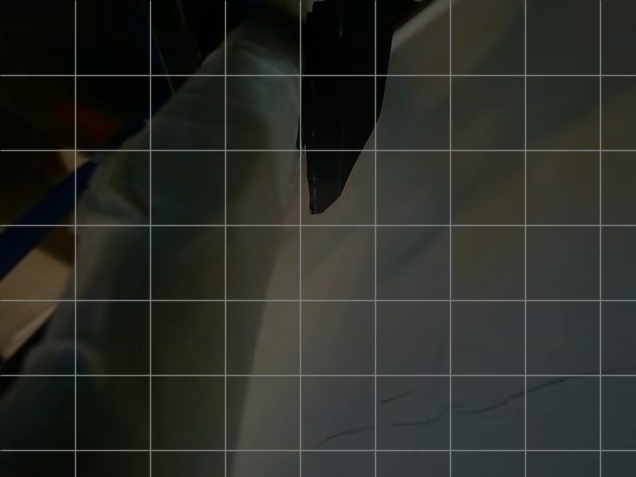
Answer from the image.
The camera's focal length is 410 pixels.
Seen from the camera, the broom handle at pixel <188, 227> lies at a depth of 0.054 meters.
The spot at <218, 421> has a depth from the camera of 0.054 meters.
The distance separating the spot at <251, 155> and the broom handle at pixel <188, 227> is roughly 0.015 meters.
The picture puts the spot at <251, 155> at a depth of 0.060 meters.
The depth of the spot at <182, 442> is 0.050 meters.
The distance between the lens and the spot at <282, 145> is 0.063 meters.
